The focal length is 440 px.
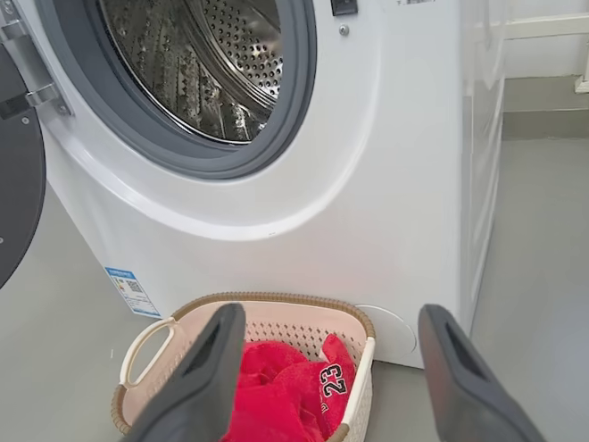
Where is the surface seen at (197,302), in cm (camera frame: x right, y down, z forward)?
(-12.8, 10.8, 57.1)

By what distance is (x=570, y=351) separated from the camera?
51.3cm

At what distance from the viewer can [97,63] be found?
521 mm

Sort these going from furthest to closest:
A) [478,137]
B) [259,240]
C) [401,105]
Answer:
[259,240], [478,137], [401,105]

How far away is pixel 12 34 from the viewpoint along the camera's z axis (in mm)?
491

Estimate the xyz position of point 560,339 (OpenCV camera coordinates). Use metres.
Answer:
(0.338, 0.151, 0.530)

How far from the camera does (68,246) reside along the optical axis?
1083 millimetres

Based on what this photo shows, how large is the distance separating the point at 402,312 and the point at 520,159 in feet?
2.032

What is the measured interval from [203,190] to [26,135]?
20.8cm

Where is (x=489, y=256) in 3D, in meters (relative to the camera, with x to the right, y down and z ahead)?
(0.316, 0.059, 0.695)

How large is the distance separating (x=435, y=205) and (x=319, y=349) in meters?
0.250

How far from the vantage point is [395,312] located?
0.485m

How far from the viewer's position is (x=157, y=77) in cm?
57.6

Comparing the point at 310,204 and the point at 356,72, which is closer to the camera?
the point at 356,72

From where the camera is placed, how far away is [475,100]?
1.222 ft

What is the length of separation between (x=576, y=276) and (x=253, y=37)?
0.607m

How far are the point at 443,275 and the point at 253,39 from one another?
48.6cm

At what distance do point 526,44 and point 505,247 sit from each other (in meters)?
0.619

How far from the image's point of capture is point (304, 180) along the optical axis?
46.2 cm

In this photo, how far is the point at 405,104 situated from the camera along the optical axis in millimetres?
353

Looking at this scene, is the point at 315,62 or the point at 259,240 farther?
the point at 259,240

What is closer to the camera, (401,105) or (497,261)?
(401,105)

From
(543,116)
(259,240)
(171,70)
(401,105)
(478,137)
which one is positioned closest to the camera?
(401,105)
